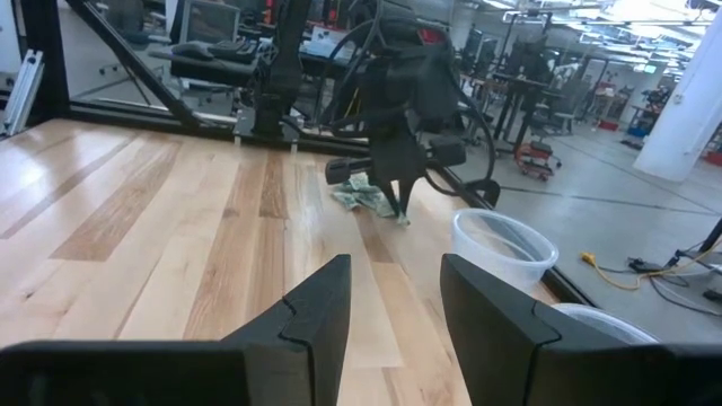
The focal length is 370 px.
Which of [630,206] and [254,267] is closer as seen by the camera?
[254,267]

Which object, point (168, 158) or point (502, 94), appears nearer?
point (168, 158)

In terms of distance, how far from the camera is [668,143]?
161.20 inches

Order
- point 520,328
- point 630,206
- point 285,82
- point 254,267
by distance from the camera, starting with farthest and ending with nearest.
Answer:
point 630,206 → point 285,82 → point 254,267 → point 520,328

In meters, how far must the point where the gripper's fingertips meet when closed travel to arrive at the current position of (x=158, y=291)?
0.284

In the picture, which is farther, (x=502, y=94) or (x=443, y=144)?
(x=502, y=94)

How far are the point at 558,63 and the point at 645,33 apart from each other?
3.291ft

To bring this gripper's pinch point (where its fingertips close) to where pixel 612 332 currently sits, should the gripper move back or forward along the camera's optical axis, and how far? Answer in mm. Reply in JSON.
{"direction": "forward", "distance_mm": 153}

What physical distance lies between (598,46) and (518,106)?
1.127 metres

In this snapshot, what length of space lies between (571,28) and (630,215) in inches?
91.98

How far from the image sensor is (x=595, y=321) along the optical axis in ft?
0.871

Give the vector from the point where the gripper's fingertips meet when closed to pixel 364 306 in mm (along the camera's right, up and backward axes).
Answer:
(-7, -80, -246)

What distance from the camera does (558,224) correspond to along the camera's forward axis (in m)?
2.975

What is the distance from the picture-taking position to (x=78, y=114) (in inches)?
24.78

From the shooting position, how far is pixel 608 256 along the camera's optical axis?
2.615 metres

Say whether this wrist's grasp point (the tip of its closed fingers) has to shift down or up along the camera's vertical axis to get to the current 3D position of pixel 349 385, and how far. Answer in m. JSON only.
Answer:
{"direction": "down", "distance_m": 0.116}

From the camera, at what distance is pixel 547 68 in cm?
440.7

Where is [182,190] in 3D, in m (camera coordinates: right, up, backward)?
(-0.239, 0.020, -0.486)

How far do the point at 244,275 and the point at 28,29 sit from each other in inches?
22.00

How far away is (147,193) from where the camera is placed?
0.458m

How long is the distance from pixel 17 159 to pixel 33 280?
27.3 centimetres

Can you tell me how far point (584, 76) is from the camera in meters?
4.434

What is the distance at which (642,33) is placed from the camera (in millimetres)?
4251

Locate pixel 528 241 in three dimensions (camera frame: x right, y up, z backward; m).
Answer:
(0.178, -0.040, -0.389)

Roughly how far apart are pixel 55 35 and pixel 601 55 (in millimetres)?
5292

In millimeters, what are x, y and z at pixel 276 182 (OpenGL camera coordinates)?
(-132, 35, -572)

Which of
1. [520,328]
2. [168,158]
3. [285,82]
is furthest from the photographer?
[285,82]
